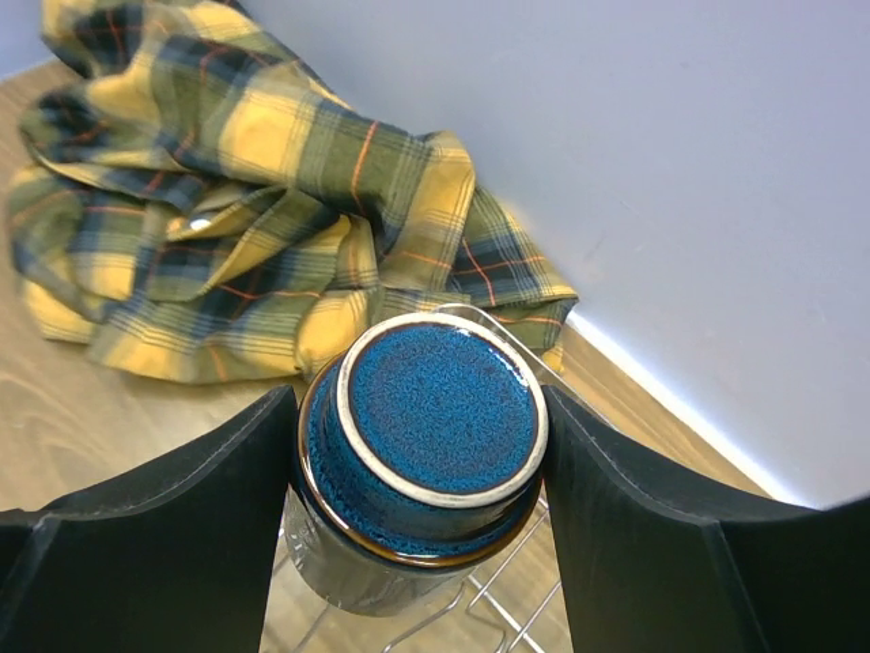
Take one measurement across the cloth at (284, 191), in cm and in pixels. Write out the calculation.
True span ≈ 34.9 cm
Endpoints: (11, 191), (485, 191)
Span in the image = 485 − 11 = 474 px
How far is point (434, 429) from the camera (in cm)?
11.1
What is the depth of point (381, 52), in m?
0.400
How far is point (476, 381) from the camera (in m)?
0.120
